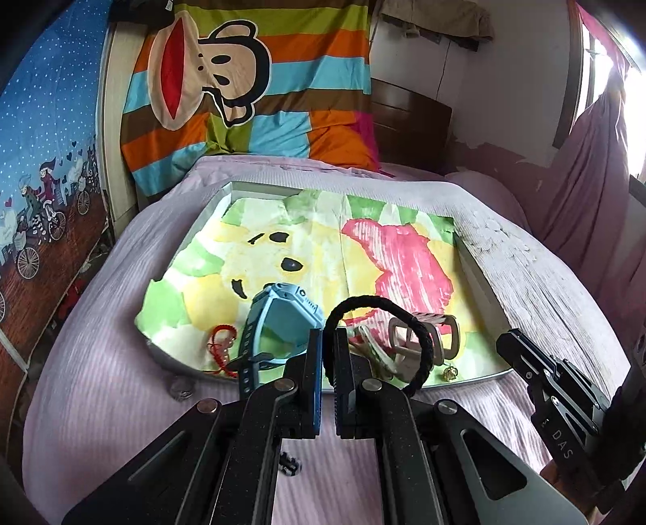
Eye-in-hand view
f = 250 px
distance from camera to the striped monkey blanket at x=250, y=81 = 94 cm.
closer one (the shallow tray at x=481, y=279, the small gold charm at x=449, y=374) = The small gold charm.
the blue watch at x=279, y=319 depth (from camera) = 17 cm.
nearest pick (point x=387, y=136, point x=486, y=374) = Point x=486, y=374.
closer one (point x=420, y=262, point x=351, y=106) = Point x=420, y=262.
estimated depth of point x=417, y=274 = 30 cm.
depth of point x=456, y=93 = 121 cm.
point x=381, y=312 camera range = 24 cm.
